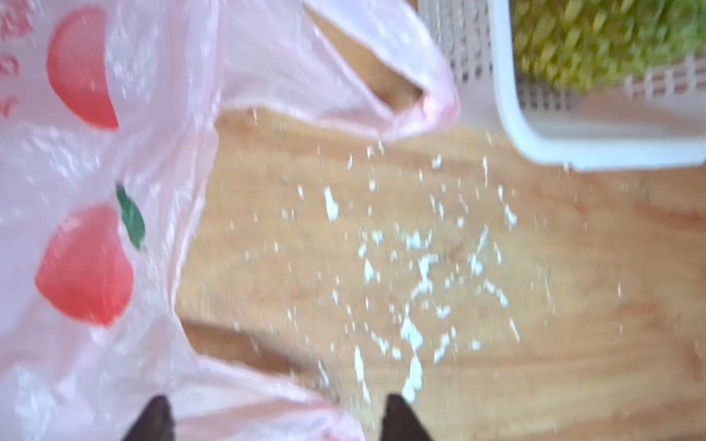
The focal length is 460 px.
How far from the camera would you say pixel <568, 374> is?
Its depth is about 0.468 m.
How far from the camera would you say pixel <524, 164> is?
Its depth is about 0.427 m.
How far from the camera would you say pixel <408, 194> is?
Its depth is about 0.355 m.
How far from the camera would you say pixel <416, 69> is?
Its depth is about 0.302 m.
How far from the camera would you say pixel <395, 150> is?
Its depth is about 0.347 m.
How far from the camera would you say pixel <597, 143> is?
Its depth is about 0.300 m.
